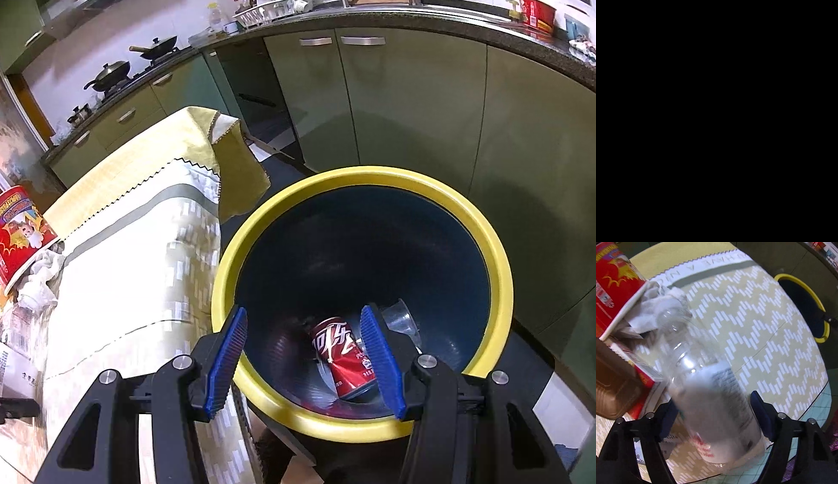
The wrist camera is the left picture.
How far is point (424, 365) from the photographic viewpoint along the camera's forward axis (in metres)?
0.070

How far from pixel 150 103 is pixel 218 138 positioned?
4.813 ft

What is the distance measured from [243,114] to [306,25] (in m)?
1.009

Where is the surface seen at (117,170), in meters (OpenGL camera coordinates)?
(-0.277, 0.112, -0.322)

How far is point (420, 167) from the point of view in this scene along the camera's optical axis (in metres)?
0.632

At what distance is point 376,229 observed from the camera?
27.0cm

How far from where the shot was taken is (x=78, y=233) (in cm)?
26.5

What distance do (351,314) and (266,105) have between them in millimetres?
1140

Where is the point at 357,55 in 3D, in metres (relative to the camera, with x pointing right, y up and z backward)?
(0.148, 0.472, -0.526)

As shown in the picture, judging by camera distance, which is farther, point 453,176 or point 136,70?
point 136,70

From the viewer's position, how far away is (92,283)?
7.50 inches

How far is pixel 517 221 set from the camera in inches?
17.19

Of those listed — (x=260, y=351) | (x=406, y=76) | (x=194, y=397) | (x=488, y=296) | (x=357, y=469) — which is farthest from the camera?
(x=357, y=469)

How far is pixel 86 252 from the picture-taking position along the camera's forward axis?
0.744ft

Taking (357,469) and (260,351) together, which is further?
(357,469)

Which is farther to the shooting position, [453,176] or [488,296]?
[453,176]

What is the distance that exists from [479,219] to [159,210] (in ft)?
0.916

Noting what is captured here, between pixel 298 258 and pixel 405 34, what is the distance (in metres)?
0.506

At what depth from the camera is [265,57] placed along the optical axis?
2.809 feet

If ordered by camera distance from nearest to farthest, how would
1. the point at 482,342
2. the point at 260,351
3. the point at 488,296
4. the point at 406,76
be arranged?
the point at 482,342
the point at 488,296
the point at 260,351
the point at 406,76

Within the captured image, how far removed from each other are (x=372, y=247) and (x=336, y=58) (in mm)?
599

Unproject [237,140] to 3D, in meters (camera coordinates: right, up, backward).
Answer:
(-0.106, 0.179, -0.431)

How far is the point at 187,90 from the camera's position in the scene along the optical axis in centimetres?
142.6
